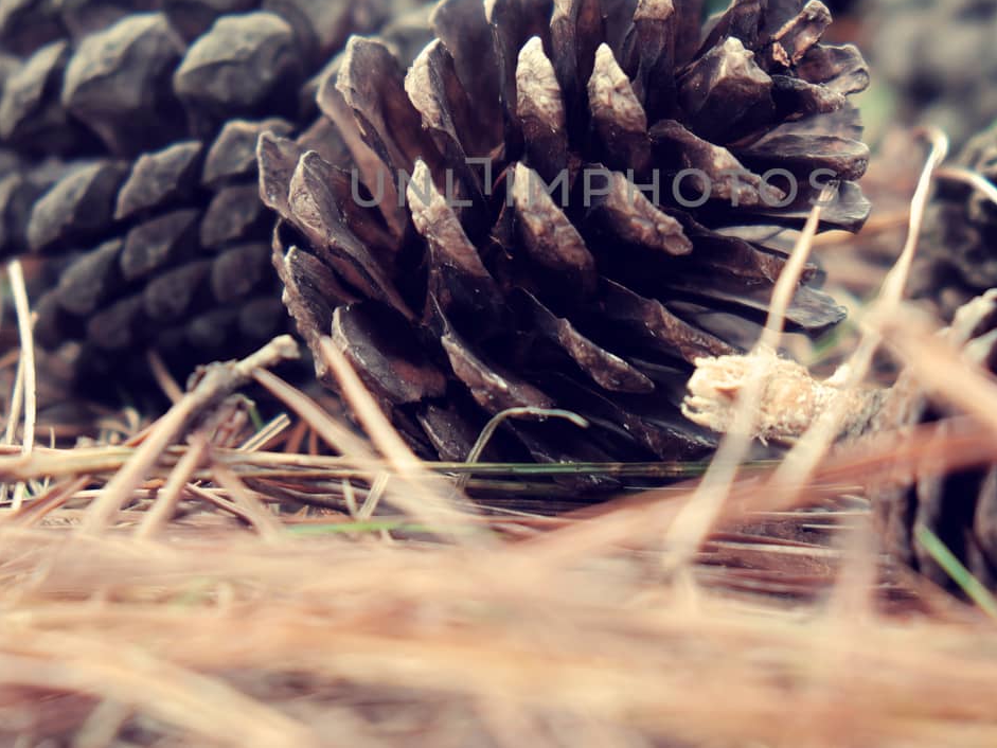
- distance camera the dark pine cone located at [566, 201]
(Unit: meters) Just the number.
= 0.185
